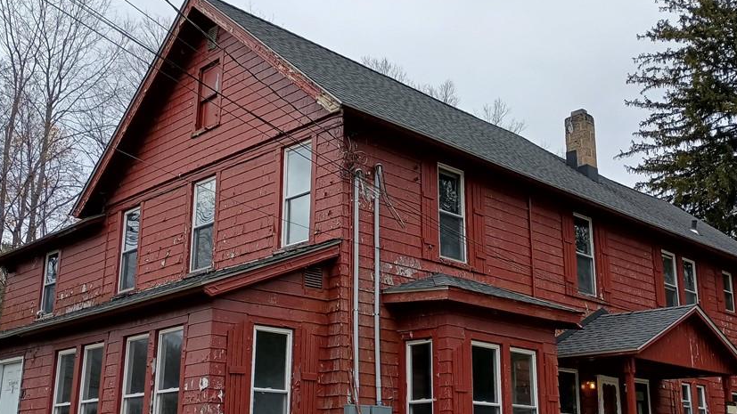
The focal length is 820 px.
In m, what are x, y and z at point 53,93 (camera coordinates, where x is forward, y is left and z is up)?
(29.18, 10.95, 3.92)

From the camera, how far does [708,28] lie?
133 feet

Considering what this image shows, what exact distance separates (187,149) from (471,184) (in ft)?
17.2

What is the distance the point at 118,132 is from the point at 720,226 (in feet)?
102

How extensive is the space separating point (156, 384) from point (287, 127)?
445 cm

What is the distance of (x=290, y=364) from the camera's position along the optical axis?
10.8m

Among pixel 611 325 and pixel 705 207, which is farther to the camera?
pixel 705 207

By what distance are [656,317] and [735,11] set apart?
32.2 metres

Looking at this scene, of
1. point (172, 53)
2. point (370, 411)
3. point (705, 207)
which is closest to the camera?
point (370, 411)

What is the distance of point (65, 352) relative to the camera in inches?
521

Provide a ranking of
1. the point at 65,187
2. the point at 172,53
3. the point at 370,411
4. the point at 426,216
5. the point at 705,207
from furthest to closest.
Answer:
the point at 705,207 > the point at 65,187 > the point at 172,53 > the point at 426,216 > the point at 370,411

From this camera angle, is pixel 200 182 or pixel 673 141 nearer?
pixel 200 182

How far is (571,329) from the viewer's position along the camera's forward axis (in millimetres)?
14293

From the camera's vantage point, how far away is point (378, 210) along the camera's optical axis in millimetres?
11840

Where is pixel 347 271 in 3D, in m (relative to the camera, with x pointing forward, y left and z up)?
(11.32, 0.29, -0.89)

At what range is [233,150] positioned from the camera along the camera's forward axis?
1397 cm

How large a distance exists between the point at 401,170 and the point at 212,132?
3.86 metres

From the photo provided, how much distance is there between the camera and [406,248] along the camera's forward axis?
40.0 ft

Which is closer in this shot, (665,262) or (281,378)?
(281,378)

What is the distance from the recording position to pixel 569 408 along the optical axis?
13.9 metres

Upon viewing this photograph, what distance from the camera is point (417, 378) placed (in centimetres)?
1141

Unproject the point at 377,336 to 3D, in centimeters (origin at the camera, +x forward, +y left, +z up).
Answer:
(1124, -12, -178)

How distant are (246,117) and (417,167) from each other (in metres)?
3.15
